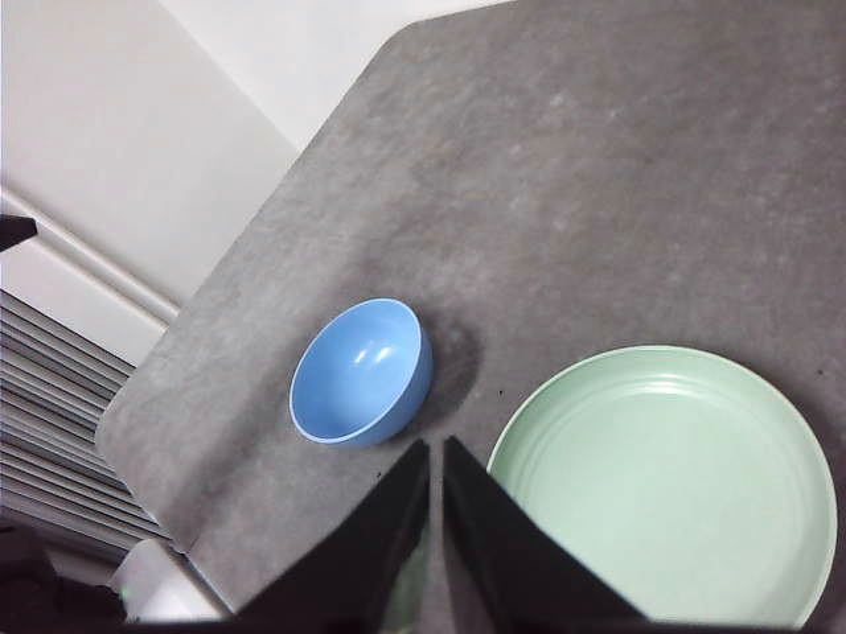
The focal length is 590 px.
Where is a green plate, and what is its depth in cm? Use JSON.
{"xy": [656, 458], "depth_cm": 37.2}
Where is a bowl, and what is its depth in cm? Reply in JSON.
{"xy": [362, 377], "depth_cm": 54.4}
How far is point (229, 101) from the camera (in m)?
1.418
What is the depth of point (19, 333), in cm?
123.4
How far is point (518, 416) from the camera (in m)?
0.416
